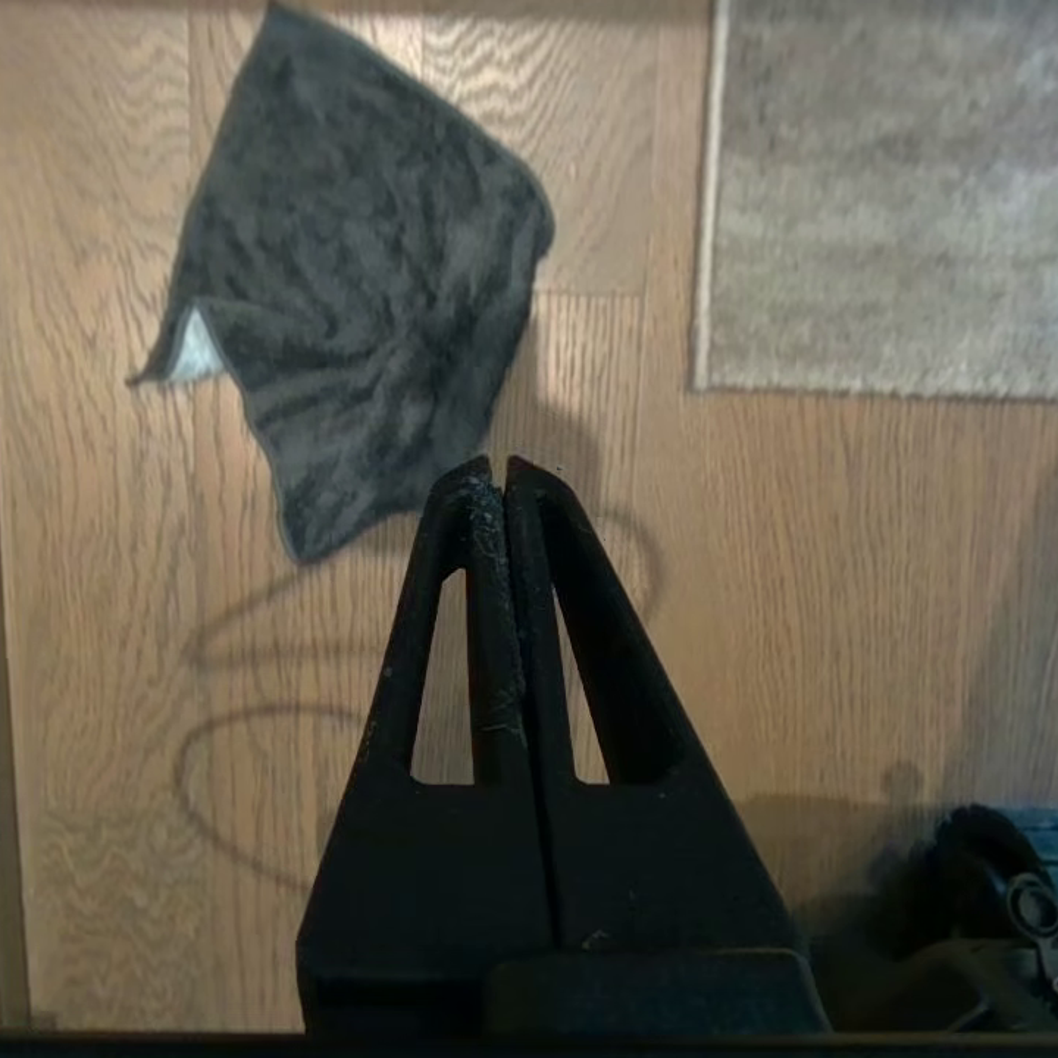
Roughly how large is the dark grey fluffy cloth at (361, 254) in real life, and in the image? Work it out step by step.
Real size ≈ 23.7 cm
Endpoints: (276, 492), (422, 87)
Size in pixels = √((422 - 276)² + (492 - 87)²) = 431 px
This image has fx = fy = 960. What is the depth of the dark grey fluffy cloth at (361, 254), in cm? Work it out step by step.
Depth = focal length · real size / size in pixels = 960 · 23.7 / 431 = 52.8 cm
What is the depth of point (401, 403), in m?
0.543
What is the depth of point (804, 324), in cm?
53.5
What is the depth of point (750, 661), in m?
0.580
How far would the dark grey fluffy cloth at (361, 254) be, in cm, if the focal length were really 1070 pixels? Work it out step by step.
Depth = focal length · real size / size in pixels = 1070 · 23.7 / 431 = 58.8 cm
